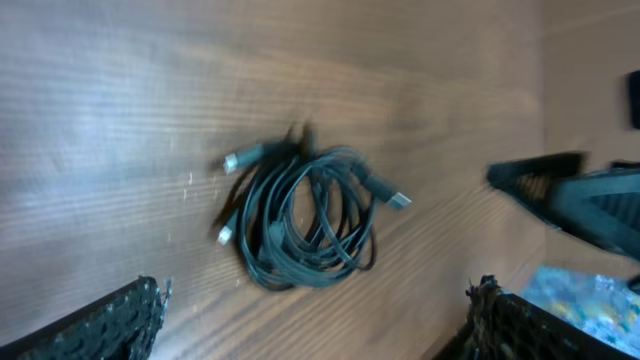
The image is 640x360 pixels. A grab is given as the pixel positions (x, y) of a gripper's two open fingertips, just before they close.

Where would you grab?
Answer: [[233, 271], [292, 196]]

